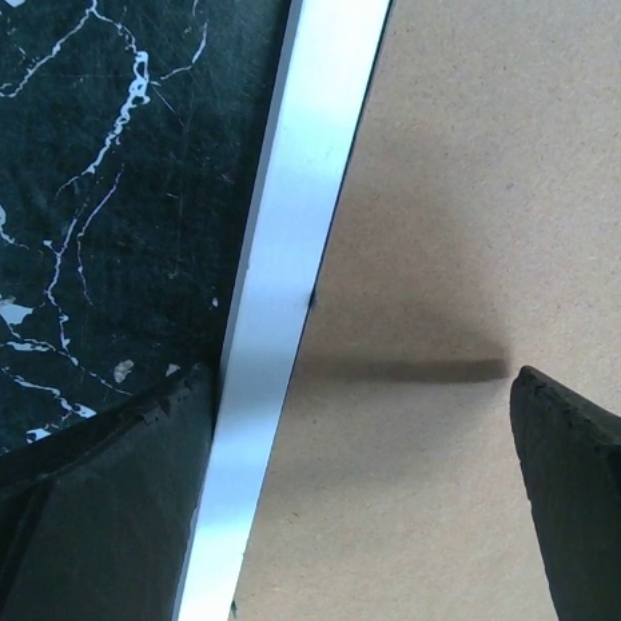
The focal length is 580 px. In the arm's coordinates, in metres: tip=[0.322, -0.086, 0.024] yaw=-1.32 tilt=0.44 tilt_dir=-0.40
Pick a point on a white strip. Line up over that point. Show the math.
White strip: pixel (338, 12)
Spot straight below the gripper: (361, 369)
Error right in the picture: about -0.003 m
Error up in the picture: about 0.083 m
Picture right, in the arm's axes = (cos(yaw), sin(yaw)) = (cos(-1.32), sin(-1.32)) = (0.248, -0.969)
Picture up, in the arm's axes = (-sin(yaw), cos(yaw)) = (0.969, 0.248)
Move = error right * picture right + error up * picture up = -0.003 * (0.248, -0.969) + 0.083 * (0.969, 0.248) = (0.080, 0.023) m
New position = tip + move = (0.322, -0.086) + (0.080, 0.023) = (0.402, -0.063) m
Length of the move = sqrt(0.080^2 + 0.023^2) = 0.083 m
Lined up before the move (within 0.02 m)? 0.083 >= 0.02, so no
